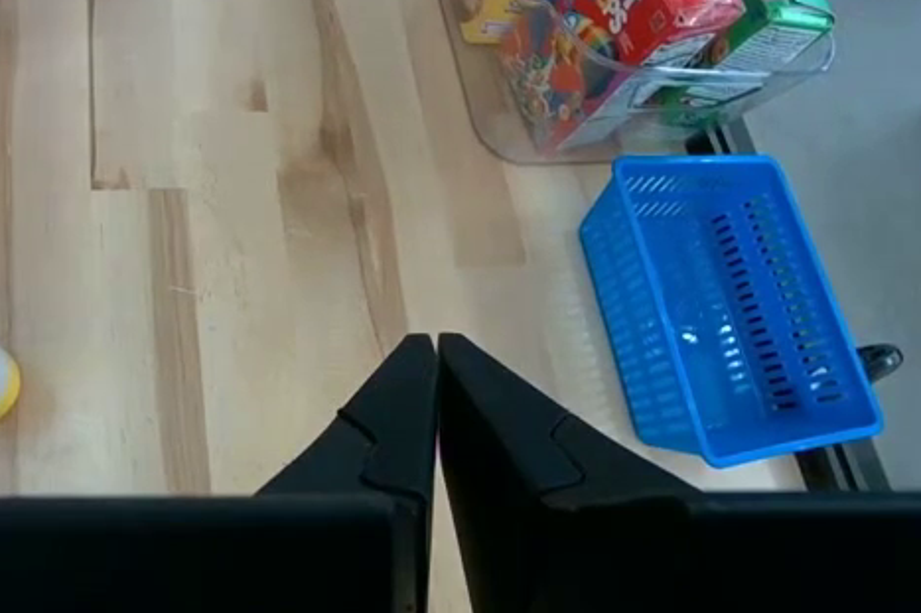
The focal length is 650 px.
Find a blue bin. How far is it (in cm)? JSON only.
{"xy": [748, 391], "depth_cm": 36.3}
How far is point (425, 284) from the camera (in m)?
0.33
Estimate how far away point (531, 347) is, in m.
0.34
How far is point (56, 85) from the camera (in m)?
0.31
